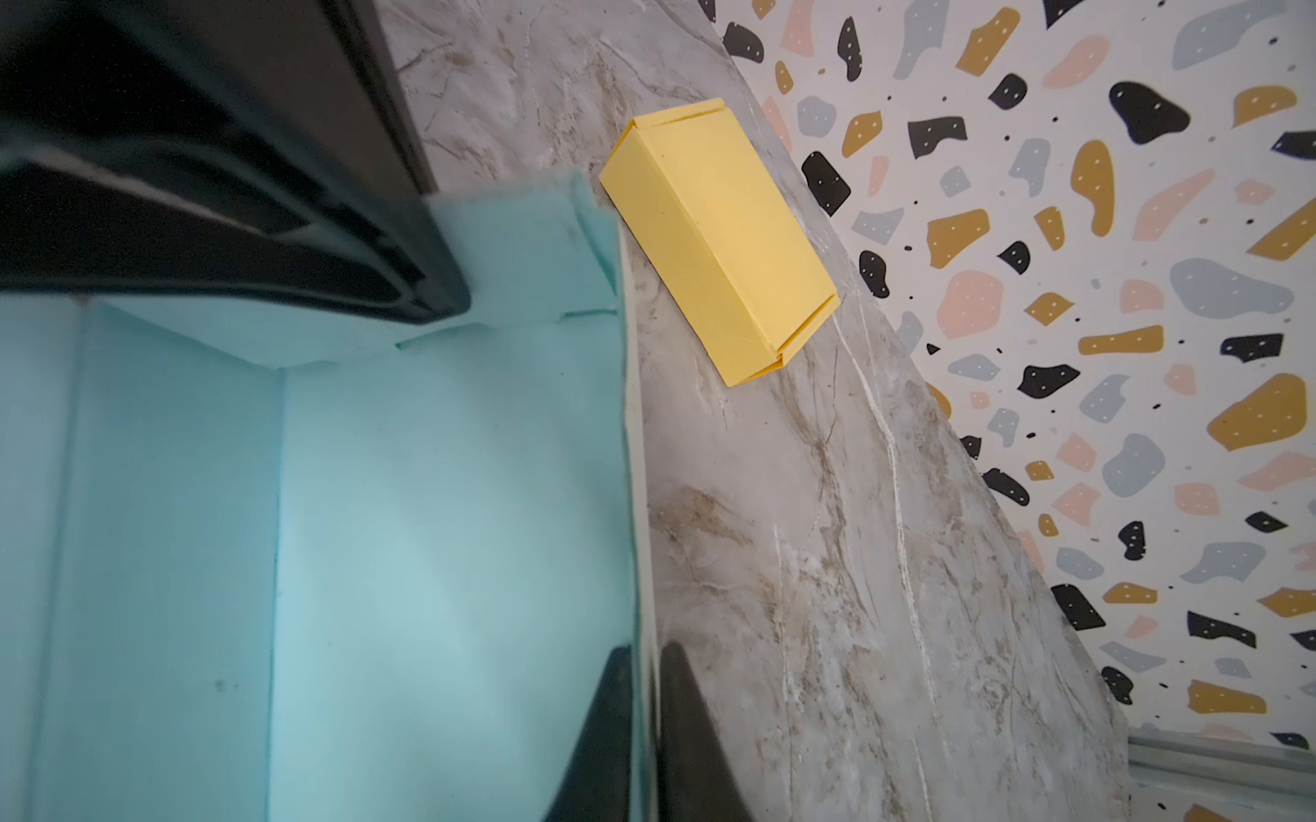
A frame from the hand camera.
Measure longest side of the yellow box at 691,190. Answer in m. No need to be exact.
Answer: around 0.15 meters
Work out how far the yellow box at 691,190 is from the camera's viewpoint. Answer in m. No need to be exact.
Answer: Approximately 0.26 meters.
